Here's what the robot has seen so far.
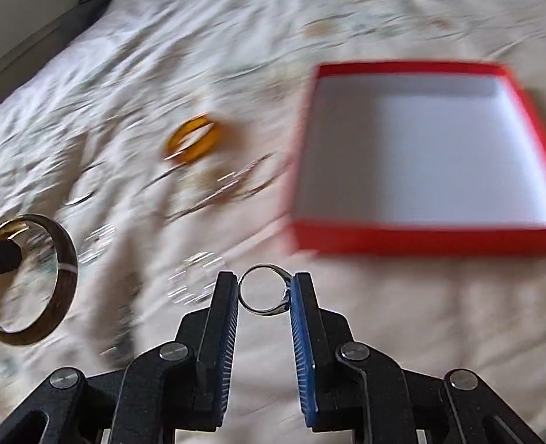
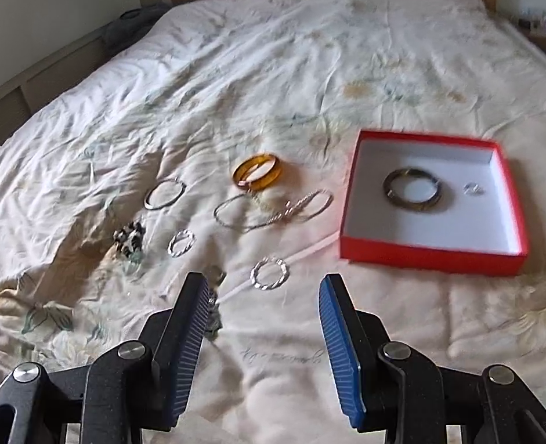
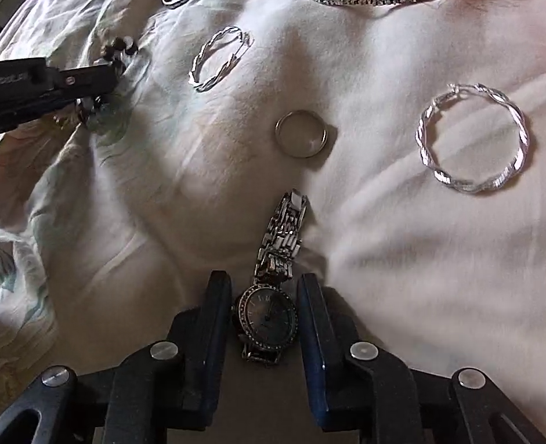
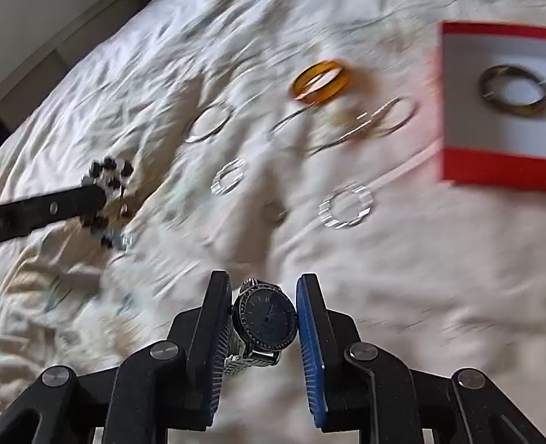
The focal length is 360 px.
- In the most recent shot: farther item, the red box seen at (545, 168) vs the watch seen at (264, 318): the red box
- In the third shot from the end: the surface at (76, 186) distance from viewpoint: 56.4cm
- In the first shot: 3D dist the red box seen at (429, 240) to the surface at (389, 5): 53.7cm
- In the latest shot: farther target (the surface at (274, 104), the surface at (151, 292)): the surface at (274, 104)
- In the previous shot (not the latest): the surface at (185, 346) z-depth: 8.4cm
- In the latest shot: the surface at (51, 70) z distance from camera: 138.1cm
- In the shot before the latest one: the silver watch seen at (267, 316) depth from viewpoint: 11.2cm
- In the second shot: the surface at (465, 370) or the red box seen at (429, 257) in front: the surface at (465, 370)
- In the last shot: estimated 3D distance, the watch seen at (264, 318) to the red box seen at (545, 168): 22.3cm
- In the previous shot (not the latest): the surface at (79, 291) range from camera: 13.5cm
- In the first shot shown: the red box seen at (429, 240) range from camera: 21.1cm
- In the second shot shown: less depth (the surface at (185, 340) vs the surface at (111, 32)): the surface at (185, 340)
